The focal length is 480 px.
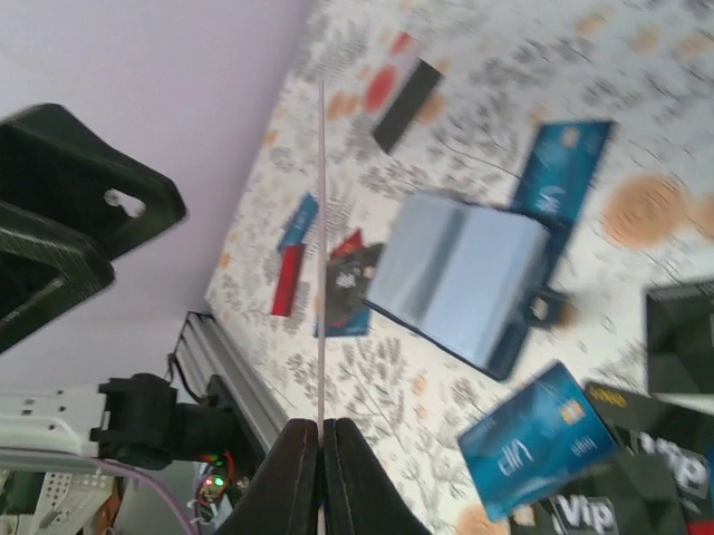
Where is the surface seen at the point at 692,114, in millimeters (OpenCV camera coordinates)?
(168, -77, 255)

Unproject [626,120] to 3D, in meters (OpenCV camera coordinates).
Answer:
(0.151, -0.082, 0.281)

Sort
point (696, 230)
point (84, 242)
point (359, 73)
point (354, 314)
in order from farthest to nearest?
1. point (359, 73)
2. point (354, 314)
3. point (696, 230)
4. point (84, 242)

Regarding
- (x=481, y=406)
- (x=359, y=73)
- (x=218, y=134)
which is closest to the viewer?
(x=481, y=406)

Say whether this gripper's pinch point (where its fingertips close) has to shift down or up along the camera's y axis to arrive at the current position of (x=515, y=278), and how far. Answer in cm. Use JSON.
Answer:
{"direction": "up", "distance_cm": 2.8}

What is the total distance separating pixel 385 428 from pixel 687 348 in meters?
0.207

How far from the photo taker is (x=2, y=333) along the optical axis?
0.512 feet

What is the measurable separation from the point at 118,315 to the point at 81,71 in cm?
37.0

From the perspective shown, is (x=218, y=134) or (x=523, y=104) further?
(x=218, y=134)

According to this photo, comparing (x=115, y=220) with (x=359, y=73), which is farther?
(x=359, y=73)

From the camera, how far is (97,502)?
0.870 meters

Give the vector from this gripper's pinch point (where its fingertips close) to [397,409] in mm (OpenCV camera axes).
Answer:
(35, 71, 264)

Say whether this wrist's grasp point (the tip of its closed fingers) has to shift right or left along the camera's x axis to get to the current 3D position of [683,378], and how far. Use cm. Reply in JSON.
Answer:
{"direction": "right", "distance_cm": 14.9}

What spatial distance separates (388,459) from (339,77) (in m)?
0.452

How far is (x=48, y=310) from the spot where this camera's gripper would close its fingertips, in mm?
111

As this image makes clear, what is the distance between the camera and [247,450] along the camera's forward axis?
504 millimetres

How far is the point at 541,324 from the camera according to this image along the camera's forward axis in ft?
0.934

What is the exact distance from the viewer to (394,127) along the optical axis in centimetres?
46.8

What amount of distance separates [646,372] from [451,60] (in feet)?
0.997

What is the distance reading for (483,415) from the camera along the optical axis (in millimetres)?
299

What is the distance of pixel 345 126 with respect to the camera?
546mm

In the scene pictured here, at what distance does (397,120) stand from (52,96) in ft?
1.617

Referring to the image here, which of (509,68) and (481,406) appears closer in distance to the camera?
(481,406)

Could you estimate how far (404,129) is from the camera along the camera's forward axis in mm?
453

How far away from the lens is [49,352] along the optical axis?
2.322 feet

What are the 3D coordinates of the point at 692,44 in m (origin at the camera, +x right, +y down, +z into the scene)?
(0.174, -0.117, 0.265)
